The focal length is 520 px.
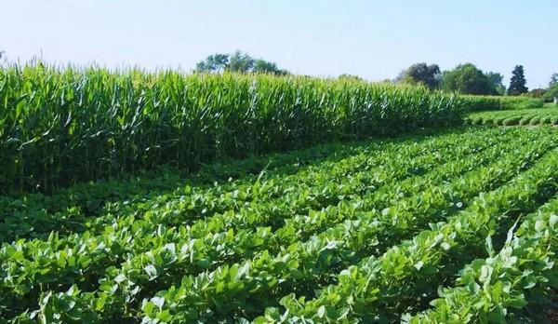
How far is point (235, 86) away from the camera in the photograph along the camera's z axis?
9836 mm

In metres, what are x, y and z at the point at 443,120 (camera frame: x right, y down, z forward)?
(6.29, -1.59, 19.89)

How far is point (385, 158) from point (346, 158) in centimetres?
64

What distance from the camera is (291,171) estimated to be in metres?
7.58

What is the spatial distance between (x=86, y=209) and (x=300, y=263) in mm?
3099

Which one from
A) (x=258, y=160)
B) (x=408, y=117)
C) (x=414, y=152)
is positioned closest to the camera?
(x=258, y=160)

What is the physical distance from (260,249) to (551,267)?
1.82 m

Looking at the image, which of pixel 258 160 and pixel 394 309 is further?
pixel 258 160

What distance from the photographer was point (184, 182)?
6797mm

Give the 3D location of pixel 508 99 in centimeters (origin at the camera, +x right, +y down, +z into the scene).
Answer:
(2148, -588, 4859)

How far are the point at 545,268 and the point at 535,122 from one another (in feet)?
85.2

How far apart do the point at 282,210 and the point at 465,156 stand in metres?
6.02

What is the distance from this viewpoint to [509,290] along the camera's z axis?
271 centimetres

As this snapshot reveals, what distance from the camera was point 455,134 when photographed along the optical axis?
49.3ft

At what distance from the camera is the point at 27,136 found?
6.22 meters

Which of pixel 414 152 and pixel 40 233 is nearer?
pixel 40 233

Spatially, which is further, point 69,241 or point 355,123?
point 355,123

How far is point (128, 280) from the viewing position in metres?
2.83

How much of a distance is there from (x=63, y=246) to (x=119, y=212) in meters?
1.37

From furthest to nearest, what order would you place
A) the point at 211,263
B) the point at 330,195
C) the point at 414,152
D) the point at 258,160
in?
the point at 414,152
the point at 258,160
the point at 330,195
the point at 211,263

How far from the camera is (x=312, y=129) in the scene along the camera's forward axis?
12.2 m

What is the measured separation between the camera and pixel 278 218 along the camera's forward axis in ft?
15.2

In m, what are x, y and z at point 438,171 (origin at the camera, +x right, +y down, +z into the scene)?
(2.20, 0.13, 7.14)
